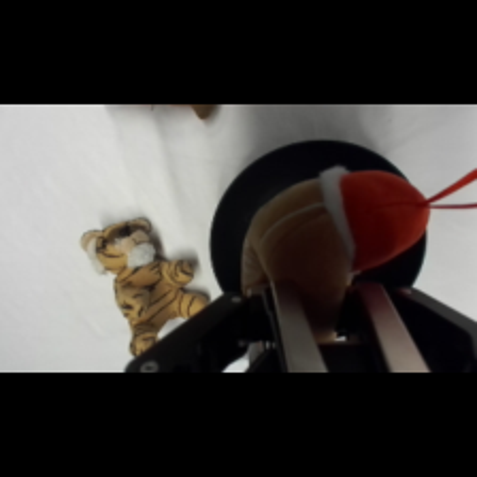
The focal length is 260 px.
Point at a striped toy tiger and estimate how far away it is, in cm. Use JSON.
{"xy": [143, 277], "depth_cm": 27.0}
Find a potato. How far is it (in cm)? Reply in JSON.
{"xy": [309, 239], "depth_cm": 11.3}
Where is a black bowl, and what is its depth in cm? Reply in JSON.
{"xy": [239, 214], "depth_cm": 24.1}
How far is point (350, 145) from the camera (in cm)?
18.4
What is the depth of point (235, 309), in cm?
10.5
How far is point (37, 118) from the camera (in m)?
0.271
